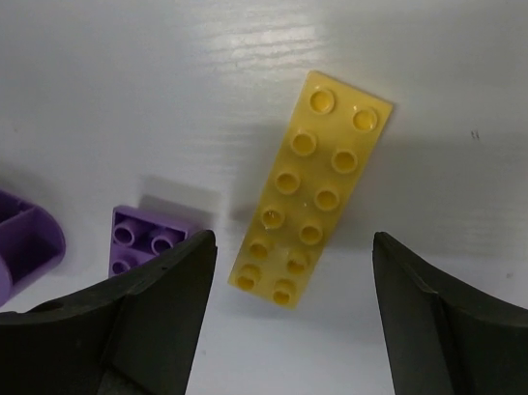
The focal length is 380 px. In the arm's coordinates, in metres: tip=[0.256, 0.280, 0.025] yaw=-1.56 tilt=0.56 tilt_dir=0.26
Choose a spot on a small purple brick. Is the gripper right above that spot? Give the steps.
Small purple brick: at (149, 240)
Spot straight below the gripper: (293, 238)
Gap right in the image: about -0.056 m
Gap up in the image: about 0.000 m
Image right, in the arm's axes = (cos(yaw), sin(yaw)) = (cos(-1.56), sin(-1.56)) = (0.011, -1.000)
Image up, in the arm's axes = (-sin(yaw), cos(yaw)) = (1.000, 0.011)
Move = gap right * image right + gap up * image up = -0.056 * (0.011, -1.000) + 0.000 * (1.000, 0.011) = (-0.001, 0.056) m
Goal = tip + move = (0.256, 0.280) + (-0.001, 0.056) = (0.255, 0.336) m
Length of the move = sqrt((-0.001)^2 + 0.056^2) = 0.056 m
Lined up (within 0.02 m)? 0.056 >= 0.02, so no
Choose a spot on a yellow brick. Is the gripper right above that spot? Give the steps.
Yellow brick: at (310, 186)
Spot straight below the gripper: (293, 238)
Gap right in the image: about 0.007 m
Gap up in the image: about 0.022 m
Image right, in the arm's axes = (cos(yaw), sin(yaw)) = (cos(-1.56), sin(-1.56)) = (0.011, -1.000)
Image up, in the arm's axes = (-sin(yaw), cos(yaw)) = (1.000, 0.011)
Move = gap right * image right + gap up * image up = 0.007 * (0.011, -1.000) + 0.022 * (1.000, 0.011) = (0.022, -0.007) m
Goal = tip + move = (0.256, 0.280) + (0.022, -0.007) = (0.278, 0.273) m
Length of the move = sqrt(0.022^2 + (-0.007)^2) = 0.023 m
Lined up (within 0.02 m)? 0.023 >= 0.02, so no
